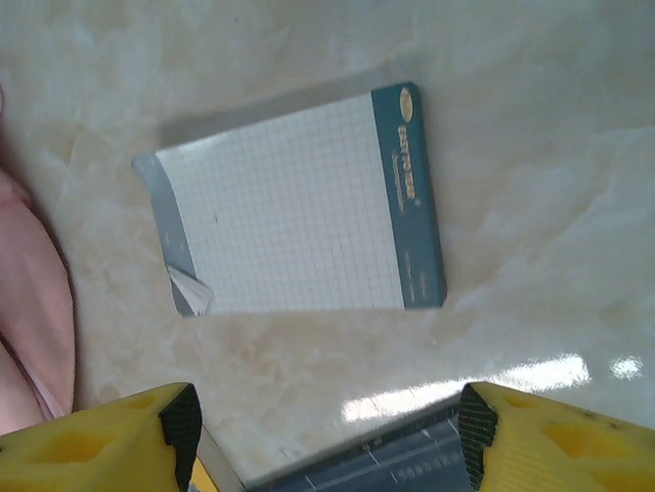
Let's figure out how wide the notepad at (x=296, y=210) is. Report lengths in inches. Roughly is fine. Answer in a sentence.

Side to side, the width of the notepad at (x=296, y=210) is about 4 inches.

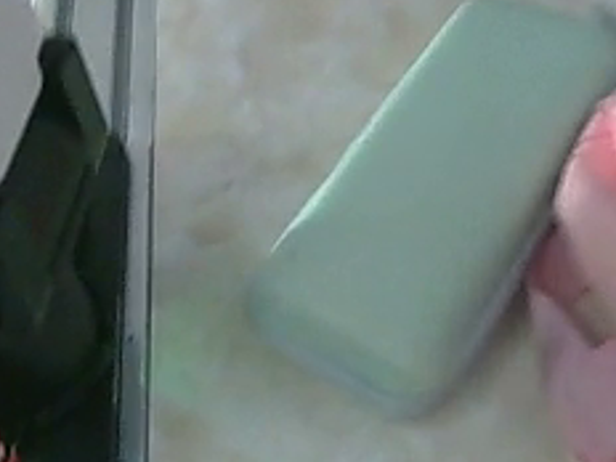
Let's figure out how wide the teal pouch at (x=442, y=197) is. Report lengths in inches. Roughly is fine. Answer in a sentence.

Side to side, the width of the teal pouch at (x=442, y=197) is about 3 inches.

